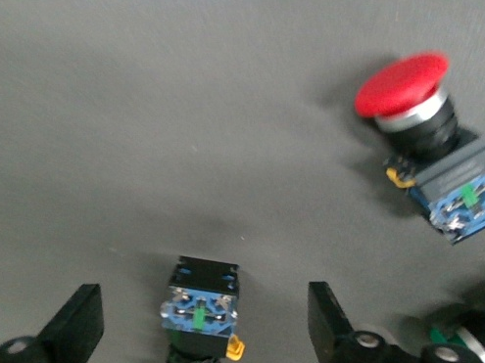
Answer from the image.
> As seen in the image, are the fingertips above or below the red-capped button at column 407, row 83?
Below.
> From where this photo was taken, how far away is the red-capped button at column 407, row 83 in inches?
5.6 inches.
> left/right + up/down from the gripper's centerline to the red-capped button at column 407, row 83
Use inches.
3.0 inches to the right, then 3.7 inches up.
